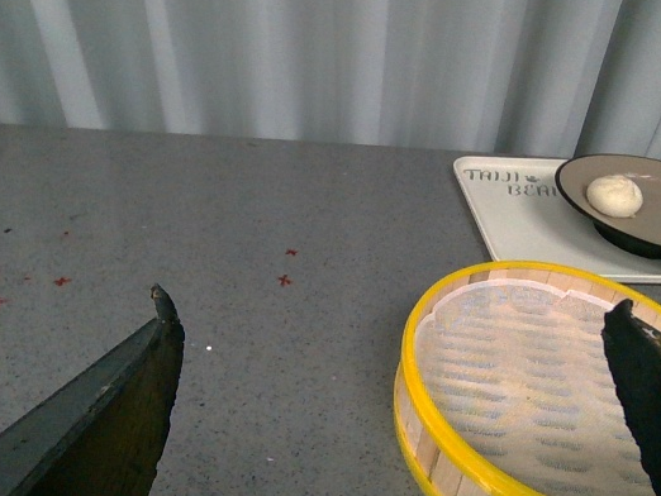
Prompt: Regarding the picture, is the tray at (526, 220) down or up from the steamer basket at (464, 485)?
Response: up

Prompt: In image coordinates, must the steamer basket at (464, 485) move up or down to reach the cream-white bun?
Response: up

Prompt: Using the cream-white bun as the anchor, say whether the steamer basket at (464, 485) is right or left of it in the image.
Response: left

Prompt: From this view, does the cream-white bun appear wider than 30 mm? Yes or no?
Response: yes

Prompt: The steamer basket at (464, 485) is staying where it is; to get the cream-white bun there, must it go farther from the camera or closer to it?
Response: closer

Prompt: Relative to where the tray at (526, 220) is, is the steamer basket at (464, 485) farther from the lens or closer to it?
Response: closer

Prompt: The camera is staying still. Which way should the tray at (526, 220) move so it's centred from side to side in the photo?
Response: left

